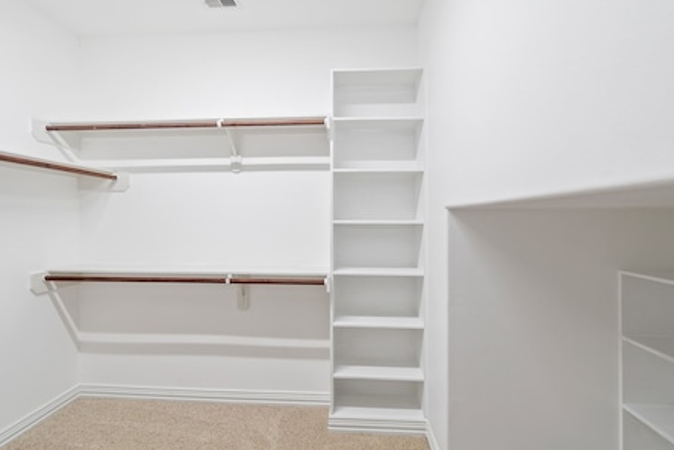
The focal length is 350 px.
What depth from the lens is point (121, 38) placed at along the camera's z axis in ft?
7.58

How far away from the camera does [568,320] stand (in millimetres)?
1465

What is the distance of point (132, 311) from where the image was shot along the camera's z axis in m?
2.26

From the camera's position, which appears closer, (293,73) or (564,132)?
(564,132)

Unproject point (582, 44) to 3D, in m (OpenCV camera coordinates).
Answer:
(0.46, -0.34, 0.68)

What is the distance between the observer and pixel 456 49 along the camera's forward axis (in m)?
1.45

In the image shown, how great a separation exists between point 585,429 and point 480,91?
141 cm

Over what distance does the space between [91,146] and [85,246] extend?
0.66 metres

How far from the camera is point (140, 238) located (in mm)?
2258

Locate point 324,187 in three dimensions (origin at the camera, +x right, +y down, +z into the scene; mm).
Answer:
(-85, -236, 2217)

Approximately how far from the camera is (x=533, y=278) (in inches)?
58.3

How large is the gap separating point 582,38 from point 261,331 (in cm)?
208

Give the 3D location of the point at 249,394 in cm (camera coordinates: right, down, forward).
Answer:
(-56, 107, 218)

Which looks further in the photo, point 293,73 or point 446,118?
point 293,73

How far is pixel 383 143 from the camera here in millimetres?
2203

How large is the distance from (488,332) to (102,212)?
2.37 metres

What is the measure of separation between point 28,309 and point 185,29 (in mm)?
1922

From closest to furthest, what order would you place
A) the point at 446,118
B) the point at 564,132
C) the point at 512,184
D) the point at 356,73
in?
the point at 564,132
the point at 512,184
the point at 446,118
the point at 356,73

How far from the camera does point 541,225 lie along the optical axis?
146 centimetres

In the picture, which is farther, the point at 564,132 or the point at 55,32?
the point at 55,32

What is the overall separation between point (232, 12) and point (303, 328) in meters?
1.97

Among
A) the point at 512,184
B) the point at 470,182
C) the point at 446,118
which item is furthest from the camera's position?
the point at 446,118

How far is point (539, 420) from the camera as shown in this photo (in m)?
1.46
